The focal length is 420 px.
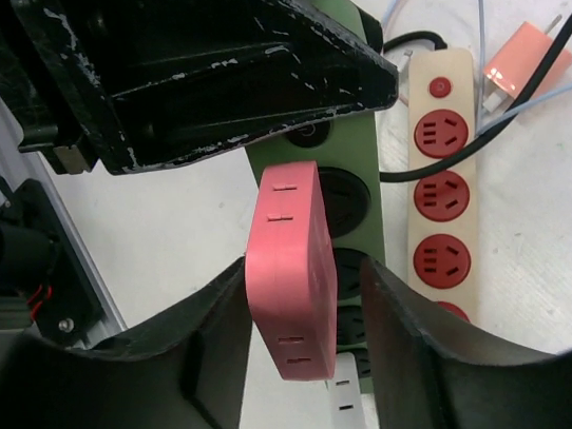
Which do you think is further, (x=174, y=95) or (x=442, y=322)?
(x=174, y=95)

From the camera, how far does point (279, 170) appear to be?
12.6 centimetres

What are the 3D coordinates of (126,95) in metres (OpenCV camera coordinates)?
(-0.040, -0.030, 0.106)

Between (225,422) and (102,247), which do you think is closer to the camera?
(225,422)

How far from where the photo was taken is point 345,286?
0.584 feet

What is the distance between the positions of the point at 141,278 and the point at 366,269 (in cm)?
32.3

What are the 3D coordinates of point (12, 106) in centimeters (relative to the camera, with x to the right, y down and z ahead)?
(-6.7, -2.6, 10.5)

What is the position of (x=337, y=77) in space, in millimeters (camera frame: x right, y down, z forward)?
(14, -38, 113)

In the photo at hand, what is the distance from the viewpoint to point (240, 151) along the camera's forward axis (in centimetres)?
38.9

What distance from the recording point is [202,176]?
0.40 meters

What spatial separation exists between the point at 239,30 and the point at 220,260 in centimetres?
28.8

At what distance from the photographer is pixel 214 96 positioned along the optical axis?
115 mm

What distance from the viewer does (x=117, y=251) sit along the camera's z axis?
42.7 centimetres

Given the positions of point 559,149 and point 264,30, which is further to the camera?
point 559,149

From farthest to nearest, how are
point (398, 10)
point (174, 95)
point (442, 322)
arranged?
point (398, 10) > point (174, 95) > point (442, 322)

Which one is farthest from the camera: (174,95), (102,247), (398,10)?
(102,247)

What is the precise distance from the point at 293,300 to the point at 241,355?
3.0 cm

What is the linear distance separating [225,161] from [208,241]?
3.01 inches

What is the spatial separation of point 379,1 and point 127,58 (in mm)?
322

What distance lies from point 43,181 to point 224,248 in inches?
10.18

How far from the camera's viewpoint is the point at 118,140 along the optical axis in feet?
0.36

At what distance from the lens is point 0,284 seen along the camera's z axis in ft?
1.30

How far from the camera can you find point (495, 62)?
28.2 centimetres
